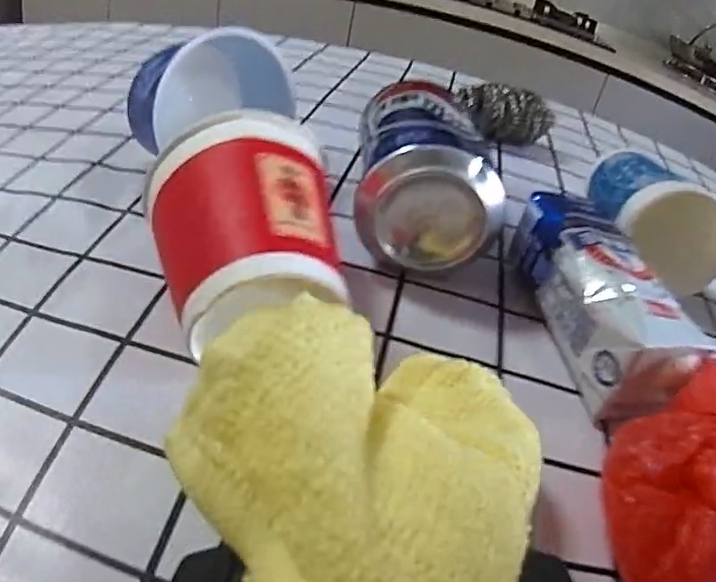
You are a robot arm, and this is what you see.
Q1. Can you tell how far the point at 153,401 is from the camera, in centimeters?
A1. 16.6 cm.

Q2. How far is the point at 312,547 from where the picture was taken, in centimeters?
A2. 7.9 cm.

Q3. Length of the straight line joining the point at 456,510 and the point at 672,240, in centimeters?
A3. 23.7 cm.

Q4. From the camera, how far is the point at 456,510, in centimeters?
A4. 8.2 cm.

